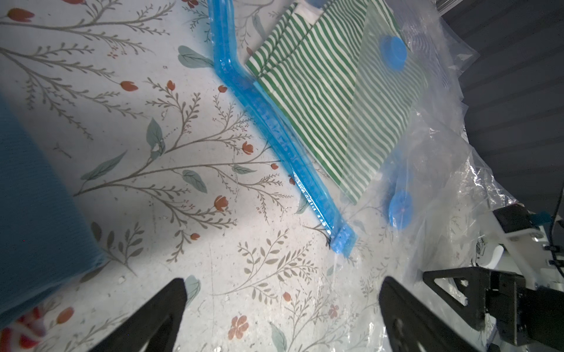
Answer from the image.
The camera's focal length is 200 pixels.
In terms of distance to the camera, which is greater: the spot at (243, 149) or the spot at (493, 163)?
I'd go with the spot at (493, 163).
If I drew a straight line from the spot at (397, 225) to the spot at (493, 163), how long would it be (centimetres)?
It's about 44.0 cm.
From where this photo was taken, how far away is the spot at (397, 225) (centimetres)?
Roughly 29.0 cm from the viewpoint.
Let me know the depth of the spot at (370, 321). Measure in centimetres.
I'd say 23.4 cm.
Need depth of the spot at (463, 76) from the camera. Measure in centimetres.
Looks like 52.8 cm.
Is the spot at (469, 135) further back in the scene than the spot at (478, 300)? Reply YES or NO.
YES
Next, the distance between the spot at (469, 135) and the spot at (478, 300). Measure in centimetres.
About 47.8 cm apart.
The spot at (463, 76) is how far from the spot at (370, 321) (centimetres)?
Roughly 63.3 cm.
